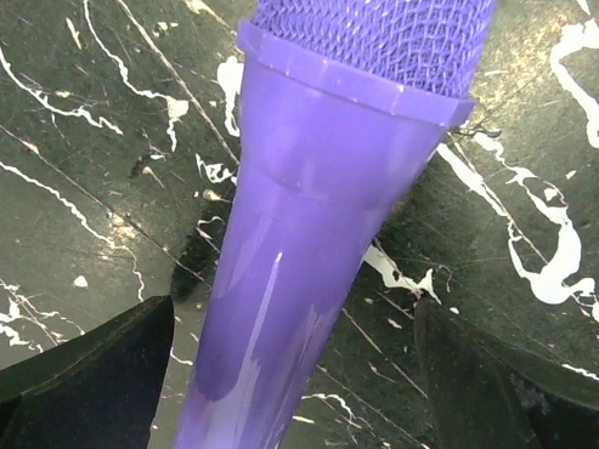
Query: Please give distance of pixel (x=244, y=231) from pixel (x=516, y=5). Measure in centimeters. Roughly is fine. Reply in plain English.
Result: The Euclidean distance from pixel (x=244, y=231) to pixel (x=516, y=5) measures 9 cm.
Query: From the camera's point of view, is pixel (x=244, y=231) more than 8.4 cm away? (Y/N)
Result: Y.
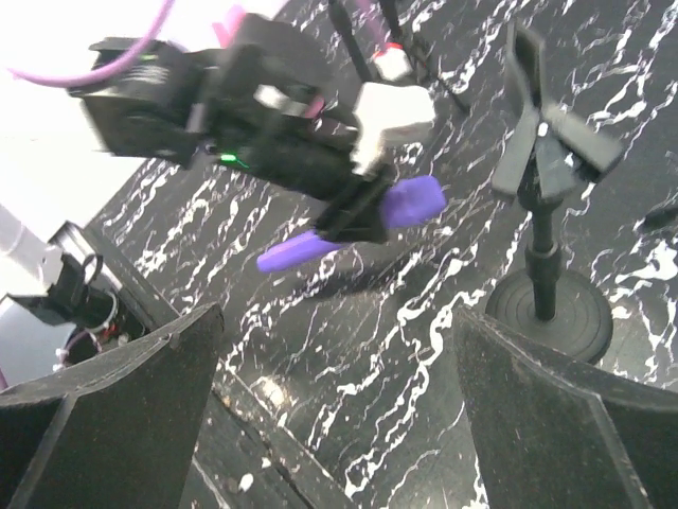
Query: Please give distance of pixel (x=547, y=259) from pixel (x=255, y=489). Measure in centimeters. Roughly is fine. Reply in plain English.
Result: The Euclidean distance from pixel (x=547, y=259) to pixel (x=255, y=489) measures 37 cm.
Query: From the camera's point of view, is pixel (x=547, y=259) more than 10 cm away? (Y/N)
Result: Y.
